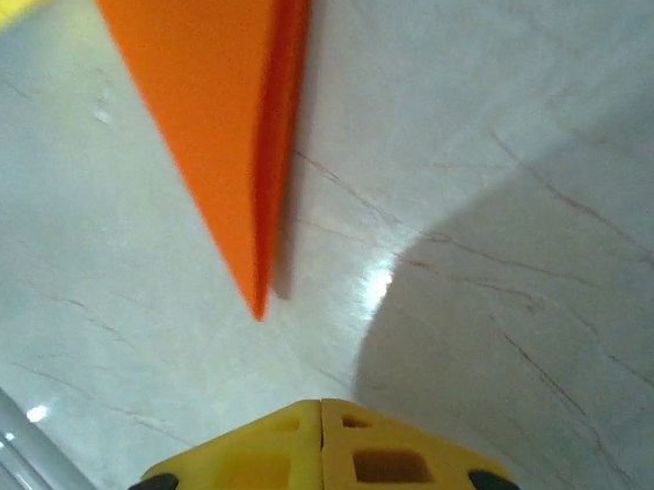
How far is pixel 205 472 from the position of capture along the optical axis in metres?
0.063

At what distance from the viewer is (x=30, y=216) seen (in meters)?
0.154

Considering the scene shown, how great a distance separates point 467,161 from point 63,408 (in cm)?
19.2

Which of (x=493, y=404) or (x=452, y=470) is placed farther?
(x=493, y=404)

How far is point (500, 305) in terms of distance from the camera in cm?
7.7

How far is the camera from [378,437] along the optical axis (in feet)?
0.240

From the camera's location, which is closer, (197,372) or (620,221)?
(620,221)

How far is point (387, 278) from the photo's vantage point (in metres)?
0.087

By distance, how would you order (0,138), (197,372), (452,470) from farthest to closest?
1. (0,138)
2. (197,372)
3. (452,470)

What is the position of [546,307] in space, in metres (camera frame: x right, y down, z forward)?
(0.035, 0.010, 0.073)

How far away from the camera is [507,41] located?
0.217 feet

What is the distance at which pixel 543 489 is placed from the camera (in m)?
0.083

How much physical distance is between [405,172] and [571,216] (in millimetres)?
27

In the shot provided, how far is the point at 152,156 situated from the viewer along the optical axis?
11.3cm

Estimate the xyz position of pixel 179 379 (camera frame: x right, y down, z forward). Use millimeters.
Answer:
(-44, 40, 134)

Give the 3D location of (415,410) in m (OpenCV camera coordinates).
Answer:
(0.018, 0.034, 0.093)

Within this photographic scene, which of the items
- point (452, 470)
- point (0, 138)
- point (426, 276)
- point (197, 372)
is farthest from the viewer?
point (0, 138)

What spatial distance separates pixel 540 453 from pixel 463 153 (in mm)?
55

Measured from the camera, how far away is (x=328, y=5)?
78 mm

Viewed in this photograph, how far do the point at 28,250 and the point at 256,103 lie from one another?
0.412 ft

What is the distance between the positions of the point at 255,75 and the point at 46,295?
0.130m

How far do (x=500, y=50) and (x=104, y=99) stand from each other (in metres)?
0.096

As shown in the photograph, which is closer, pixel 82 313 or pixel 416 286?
pixel 416 286
